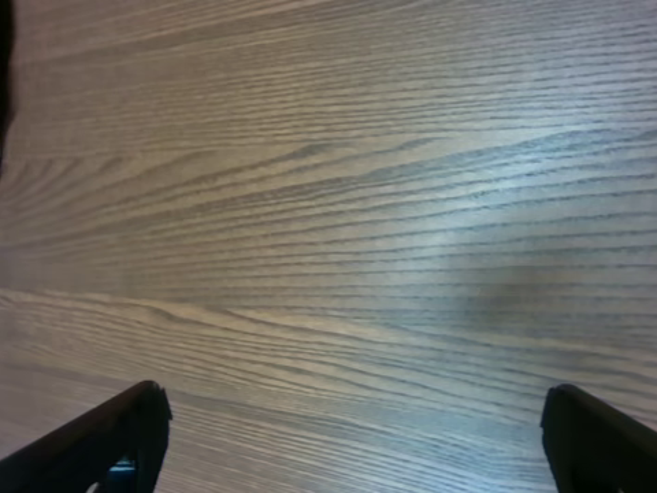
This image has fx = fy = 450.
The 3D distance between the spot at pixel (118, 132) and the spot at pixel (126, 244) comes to 94 millimetres.
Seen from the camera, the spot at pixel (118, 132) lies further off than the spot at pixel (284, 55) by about 67 millimetres.
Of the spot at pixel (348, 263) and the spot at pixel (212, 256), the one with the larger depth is the spot at pixel (212, 256).
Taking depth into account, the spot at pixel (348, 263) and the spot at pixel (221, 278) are 106 millimetres apart.
